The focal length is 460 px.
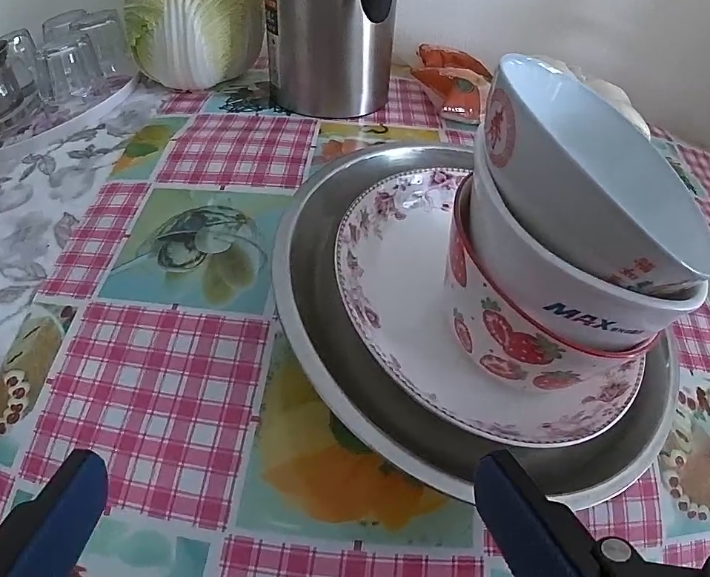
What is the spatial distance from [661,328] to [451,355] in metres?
0.107

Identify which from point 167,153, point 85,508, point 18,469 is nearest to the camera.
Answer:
point 85,508

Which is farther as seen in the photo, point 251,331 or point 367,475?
point 251,331

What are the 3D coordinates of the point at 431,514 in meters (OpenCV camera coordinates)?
(0.040, 0.107, 0.199)

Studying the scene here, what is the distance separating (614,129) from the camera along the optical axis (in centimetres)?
18.4

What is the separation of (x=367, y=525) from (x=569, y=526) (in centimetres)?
13.8

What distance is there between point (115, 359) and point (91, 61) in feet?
1.200

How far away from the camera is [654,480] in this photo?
216 millimetres

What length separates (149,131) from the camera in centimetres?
39.3

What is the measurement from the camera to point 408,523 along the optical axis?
194 mm

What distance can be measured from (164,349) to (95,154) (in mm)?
249

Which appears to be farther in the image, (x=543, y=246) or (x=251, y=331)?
(x=251, y=331)

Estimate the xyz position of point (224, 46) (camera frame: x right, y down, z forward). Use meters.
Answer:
(-0.123, -0.250, 0.405)

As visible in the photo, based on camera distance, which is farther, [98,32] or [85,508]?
[98,32]

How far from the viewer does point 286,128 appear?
0.406 metres

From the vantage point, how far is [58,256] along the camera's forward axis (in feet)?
0.933

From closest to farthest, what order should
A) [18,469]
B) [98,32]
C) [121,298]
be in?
1. [18,469]
2. [121,298]
3. [98,32]

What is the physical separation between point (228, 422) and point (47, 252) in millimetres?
204

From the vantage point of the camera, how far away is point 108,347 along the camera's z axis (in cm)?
24.1

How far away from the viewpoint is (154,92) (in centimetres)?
45.8

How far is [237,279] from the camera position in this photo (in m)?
0.284

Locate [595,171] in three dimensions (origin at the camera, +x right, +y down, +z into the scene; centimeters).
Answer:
(11.3, -5.5, 18.6)

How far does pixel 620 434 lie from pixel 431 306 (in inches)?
4.76
